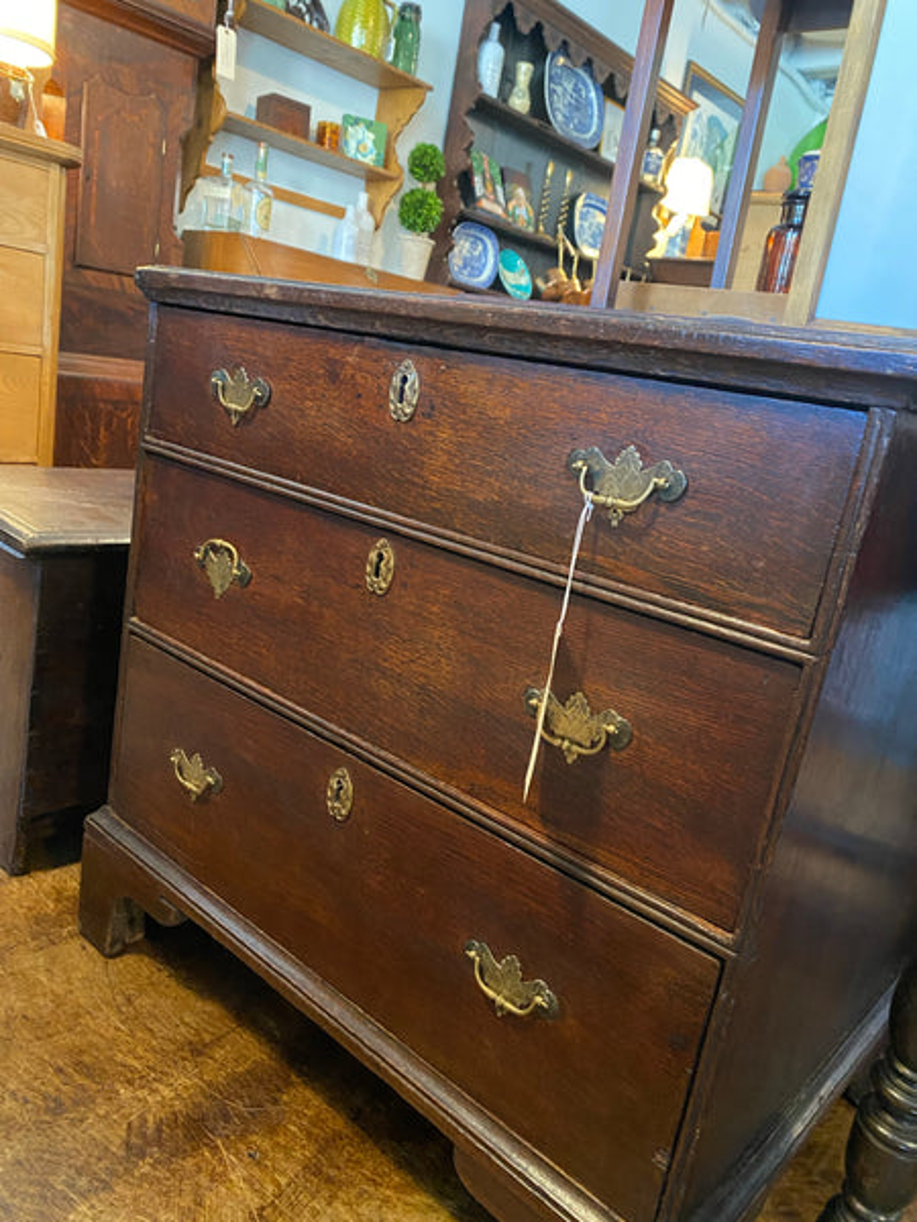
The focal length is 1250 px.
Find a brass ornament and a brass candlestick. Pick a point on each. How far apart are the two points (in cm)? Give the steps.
Brass ornament: pixel (624, 479), depth ~ 107.1 cm
Brass candlestick: pixel (545, 200), depth ~ 349.7 cm
Gap in the image plane ~ 103.9 cm
Depth gap = 349.7 - 107.1 = 242.6 cm
Total distance = sqrt(gap in the image plane**2 + depth gap**2) = sqrt(103.9**2 + 242.6**2) = 263.9 cm
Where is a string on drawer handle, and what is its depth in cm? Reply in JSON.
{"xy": [555, 646], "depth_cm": 110.6}
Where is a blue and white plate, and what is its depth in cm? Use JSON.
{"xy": [573, 100], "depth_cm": 343.5}
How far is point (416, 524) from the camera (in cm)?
117.8
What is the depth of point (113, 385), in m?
2.46
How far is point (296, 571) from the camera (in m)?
1.26
